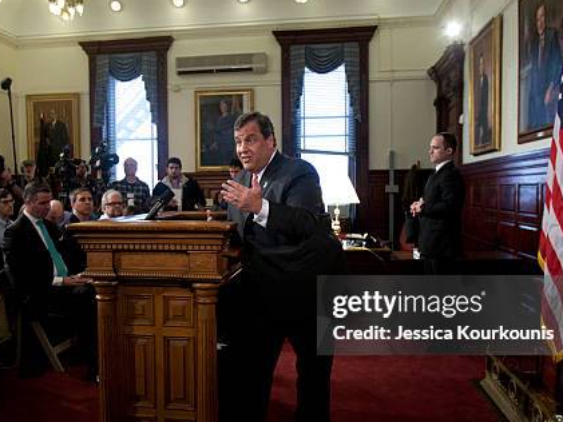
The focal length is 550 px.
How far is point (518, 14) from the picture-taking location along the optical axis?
4.90 m

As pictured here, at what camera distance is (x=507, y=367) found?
11.0ft

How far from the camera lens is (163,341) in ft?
6.73

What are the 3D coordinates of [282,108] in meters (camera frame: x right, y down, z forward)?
(0.01, -1.64, 8.95)

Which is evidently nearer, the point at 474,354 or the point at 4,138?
the point at 474,354

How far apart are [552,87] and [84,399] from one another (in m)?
3.82

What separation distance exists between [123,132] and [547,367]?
7757 mm

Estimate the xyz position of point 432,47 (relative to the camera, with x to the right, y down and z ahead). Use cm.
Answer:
(227, -248, 862)

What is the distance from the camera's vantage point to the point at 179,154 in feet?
30.3

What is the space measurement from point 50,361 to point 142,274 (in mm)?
2058

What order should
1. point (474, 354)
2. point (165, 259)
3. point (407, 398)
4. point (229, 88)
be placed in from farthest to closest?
1. point (229, 88)
2. point (474, 354)
3. point (407, 398)
4. point (165, 259)

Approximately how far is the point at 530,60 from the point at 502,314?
204 cm

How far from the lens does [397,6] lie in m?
8.60

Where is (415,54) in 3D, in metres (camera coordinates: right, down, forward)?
(2.03, -2.40, 8.68)

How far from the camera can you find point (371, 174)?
8.88 m

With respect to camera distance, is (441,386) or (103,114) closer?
(441,386)

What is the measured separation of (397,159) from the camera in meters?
8.82

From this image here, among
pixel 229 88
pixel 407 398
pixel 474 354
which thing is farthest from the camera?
pixel 229 88

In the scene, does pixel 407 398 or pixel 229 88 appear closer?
pixel 407 398

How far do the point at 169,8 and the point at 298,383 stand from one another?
25.9 feet

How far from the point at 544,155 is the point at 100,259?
3430 millimetres

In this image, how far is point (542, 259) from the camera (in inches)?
123

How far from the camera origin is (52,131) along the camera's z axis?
934cm
